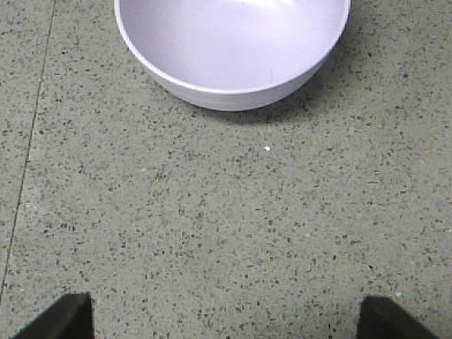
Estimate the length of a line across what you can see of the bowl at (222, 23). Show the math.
Physical span: about 12.6 cm
Edge pixels: (118, 23), (345, 23)
Apparent span = 345 - 118 = 227 px
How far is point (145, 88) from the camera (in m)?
0.369
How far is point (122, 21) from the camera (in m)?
0.321
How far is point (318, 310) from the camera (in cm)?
31.1
